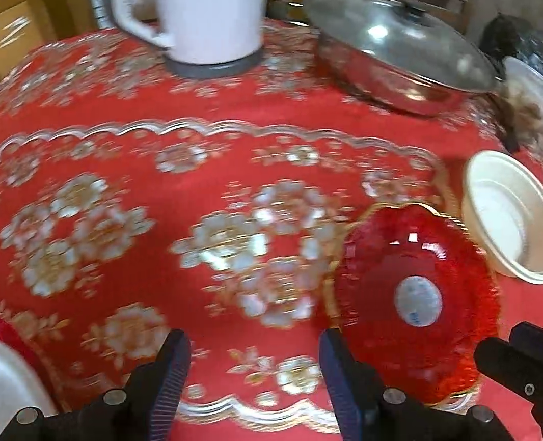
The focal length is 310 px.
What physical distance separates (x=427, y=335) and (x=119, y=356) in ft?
0.79

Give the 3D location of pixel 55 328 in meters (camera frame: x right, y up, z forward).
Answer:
(-0.176, -0.084, 0.201)

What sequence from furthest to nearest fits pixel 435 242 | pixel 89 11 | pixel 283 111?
pixel 89 11
pixel 283 111
pixel 435 242

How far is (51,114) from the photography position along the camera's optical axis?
1.086ft

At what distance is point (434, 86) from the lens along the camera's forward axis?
275 mm

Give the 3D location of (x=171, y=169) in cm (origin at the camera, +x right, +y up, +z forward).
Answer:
(-9.4, 5.0, 28.5)

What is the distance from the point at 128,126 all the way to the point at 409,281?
324 millimetres

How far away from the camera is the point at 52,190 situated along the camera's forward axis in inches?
10.56

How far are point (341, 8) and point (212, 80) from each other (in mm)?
219

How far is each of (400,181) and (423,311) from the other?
13.2 centimetres

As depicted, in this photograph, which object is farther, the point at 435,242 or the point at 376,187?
the point at 376,187

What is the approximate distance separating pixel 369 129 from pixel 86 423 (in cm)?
35.2

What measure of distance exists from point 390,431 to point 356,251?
0.18 m

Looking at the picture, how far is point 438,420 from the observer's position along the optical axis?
6.3cm

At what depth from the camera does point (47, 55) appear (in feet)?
1.41

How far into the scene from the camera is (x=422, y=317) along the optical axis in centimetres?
22.6

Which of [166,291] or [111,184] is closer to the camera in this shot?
[166,291]

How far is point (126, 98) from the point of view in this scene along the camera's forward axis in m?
0.34

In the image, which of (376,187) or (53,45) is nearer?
(376,187)

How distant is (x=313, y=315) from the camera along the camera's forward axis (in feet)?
0.74

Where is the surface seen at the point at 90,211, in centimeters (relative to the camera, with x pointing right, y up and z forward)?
(-16.6, 1.2, 25.7)

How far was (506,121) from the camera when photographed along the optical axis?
35.7cm

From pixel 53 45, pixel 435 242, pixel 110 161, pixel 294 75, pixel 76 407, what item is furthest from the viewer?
pixel 53 45
